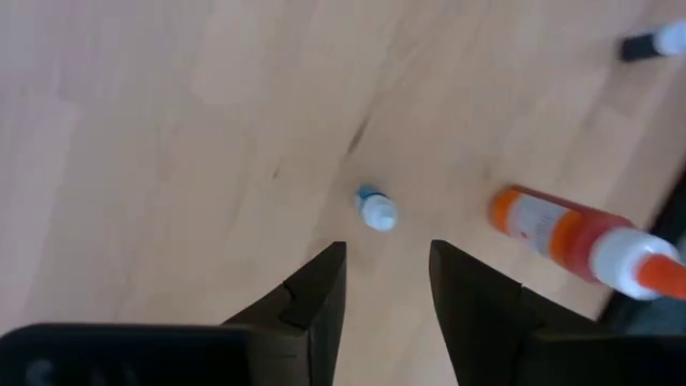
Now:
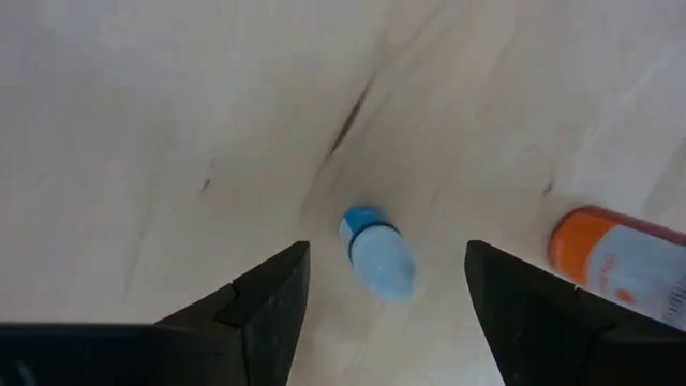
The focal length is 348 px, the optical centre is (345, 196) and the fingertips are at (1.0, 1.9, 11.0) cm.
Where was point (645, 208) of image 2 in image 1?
[556, 183]
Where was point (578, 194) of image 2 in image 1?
[508, 176]
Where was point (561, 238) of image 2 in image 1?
[494, 205]
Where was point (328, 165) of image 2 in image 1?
[347, 160]
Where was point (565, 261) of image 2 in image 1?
[497, 219]
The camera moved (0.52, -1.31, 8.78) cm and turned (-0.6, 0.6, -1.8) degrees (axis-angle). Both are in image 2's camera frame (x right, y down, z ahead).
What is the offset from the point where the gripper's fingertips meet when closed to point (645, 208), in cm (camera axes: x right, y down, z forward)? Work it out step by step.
Same point in image 1: (556, 183)
Lens distortion: small
Corrected for the turn = (556, 183) rotated by (0.6, -0.6, 1.8) degrees = (551, 186)
Disparity in x = 551 - 645 = -94 px
Pixels from centre = 551 - 345 = 206 px
Depth = (focal length * move right - pixels from centre * move ahead) / disparity = (348 * 0.52 - 206 * 8.78) / (-94) = (180.96 - 1808.68) / (-94) = -1627.72 / (-94) = 17.3 cm
Right of the camera ≈ 15.1 cm
Down from the camera ≈ 0.6 cm
Offset = (right, down, depth) - fingertips = (15.1, 0.6, 17.3) - (1.0, 1.9, 11.0) = (14.1, -1.3, 6.3) cm
Would closing now pinch that exact spot? no
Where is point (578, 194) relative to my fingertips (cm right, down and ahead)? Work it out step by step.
Same point in image 1: (508, 176)
Lens distortion: small
Corrected for the turn = (508, 176) rotated by (0.6, -0.6, 1.8) degrees = (504, 178)
Disparity in x = 504 - 578 = -74 px
Pixels from centre = 504 - 345 = 159 px
Depth = (focal length * move right - pixels from centre * move ahead) / disparity = (348 * 0.52 - 159 * 8.78) / (-74) = (180.96 - 1396.02) / (-74) = -1215.06 / (-74) = 16.4 cm
Right of the camera ≈ 11.1 cm
Down from the camera ≈ -0.1 cm
Offset = (right, down, depth) - fingertips = (11.1, -0.1, 16.4) - (1.0, 1.9, 11.0) = (10.1, -2.0, 5.4) cm
Would closing now pinch that exact spot? no
